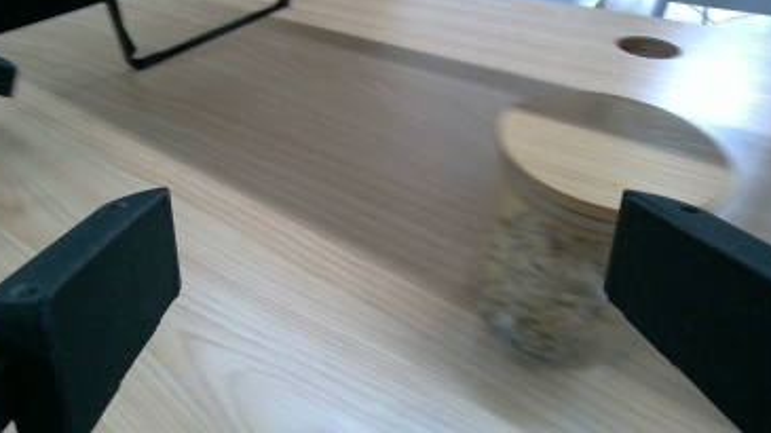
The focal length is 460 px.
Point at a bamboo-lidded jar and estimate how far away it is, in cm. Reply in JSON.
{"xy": [592, 144], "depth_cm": 14.6}
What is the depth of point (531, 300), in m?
0.164
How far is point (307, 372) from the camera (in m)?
0.176
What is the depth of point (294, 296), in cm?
20.3
